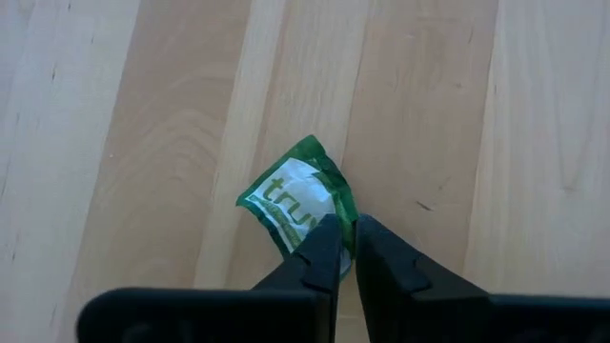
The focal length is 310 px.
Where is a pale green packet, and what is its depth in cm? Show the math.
Pixel: (299, 191)
Edges: (278, 246), (347, 184)
Size in pixels = sqrt((347 - 278)^2 + (246 - 184)^2) = 93 px
Physical size: about 3.1 cm
Distance from the camera = focal length * physical size / size in pixels = 310 * 3.1 / 93 = 10.3 cm
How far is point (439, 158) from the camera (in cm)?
10.6
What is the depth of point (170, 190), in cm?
11.3
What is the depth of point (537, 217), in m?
0.10
